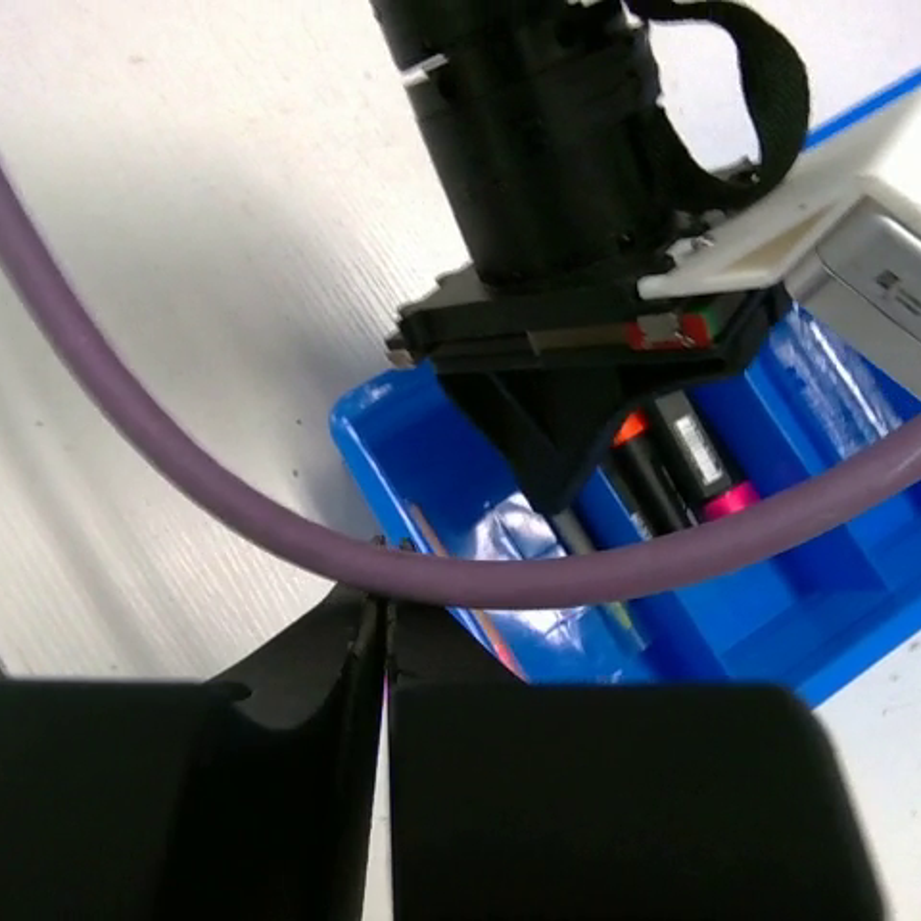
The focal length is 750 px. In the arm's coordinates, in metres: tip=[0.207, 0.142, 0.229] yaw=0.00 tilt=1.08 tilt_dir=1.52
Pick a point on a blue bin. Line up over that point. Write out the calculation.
Blue bin: pixel (802, 618)
Where the gripper would land: (365, 591)
Error right in the image ≈ 0.205 m
Error up in the image ≈ -0.012 m
Image right, in the arm's axes = (cos(yaw), sin(yaw)) = (cos(0.00), sin(0.00)) = (1.000, 0.000)
Image up, in the arm's axes = (-sin(yaw), cos(yaw)) = (0.000, 1.000)
Move = error right * image right + error up * image up = 0.205 * (1.000, 0.000) + (-0.012) * (0.000, 1.000) = (0.205, -0.012) m
New position = tip + move = (0.207, 0.142) + (0.205, -0.012) = (0.412, 0.130) m
Distance to move = sqrt(0.205^2 + (-0.012)^2) = 0.205 m
Lined up already (within 0.02 m)? 0.205 >= 0.02, so no
